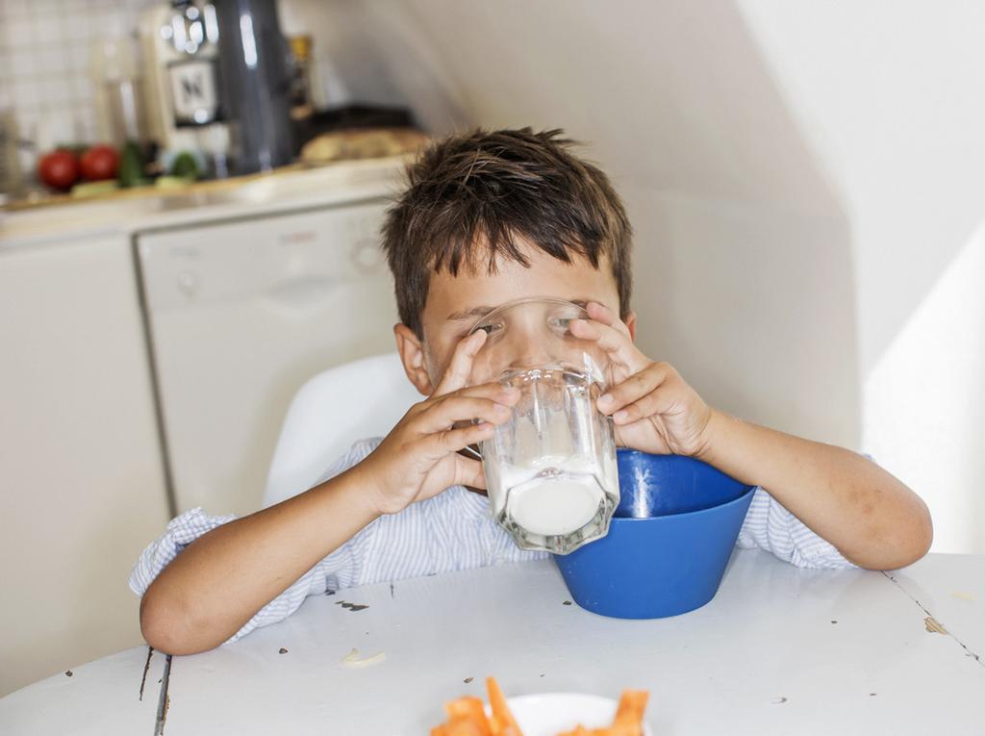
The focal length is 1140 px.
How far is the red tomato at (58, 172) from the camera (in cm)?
247.1
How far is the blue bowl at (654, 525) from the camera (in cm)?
84.4
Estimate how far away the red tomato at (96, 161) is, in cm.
246.5
